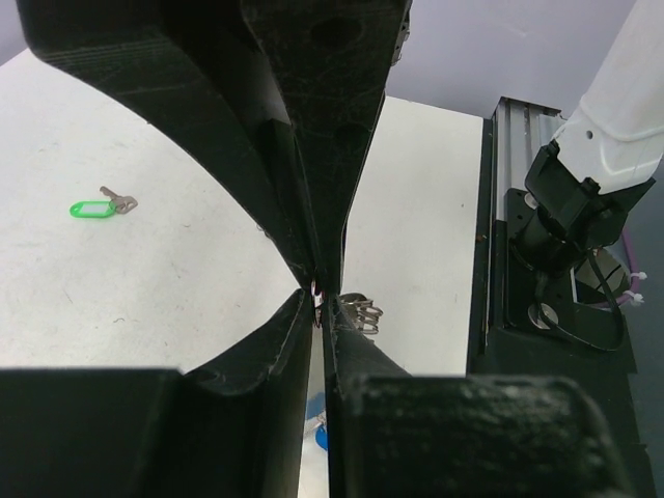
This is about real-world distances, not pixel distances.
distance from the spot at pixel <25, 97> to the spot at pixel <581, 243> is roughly 70.3cm
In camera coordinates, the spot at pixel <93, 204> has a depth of 44.9cm.
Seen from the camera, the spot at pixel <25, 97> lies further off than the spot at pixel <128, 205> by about 9.9cm.
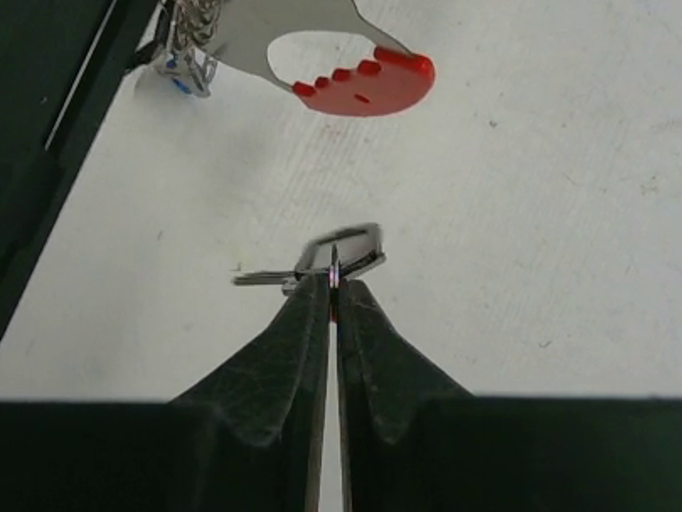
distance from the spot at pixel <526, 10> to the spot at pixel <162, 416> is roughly 45.2cm
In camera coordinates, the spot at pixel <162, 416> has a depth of 3.5cm.
